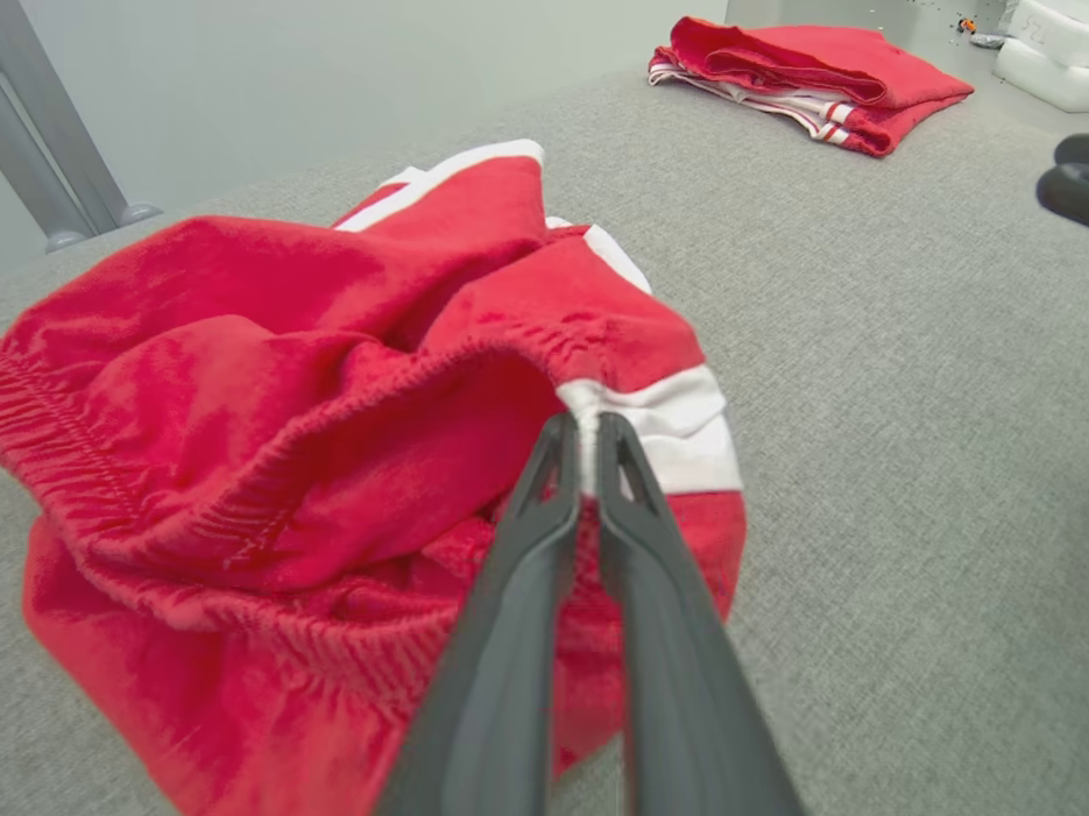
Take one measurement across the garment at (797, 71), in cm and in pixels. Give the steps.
Actual size ~ 19.8 cm
Opposite edges: (671, 36), (937, 111)
Size in pixels = sqrt((937 - 671)**2 + (111 - 36)**2) = 276 px
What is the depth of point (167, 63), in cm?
49.6
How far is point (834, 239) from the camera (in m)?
0.275
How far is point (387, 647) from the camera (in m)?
0.099
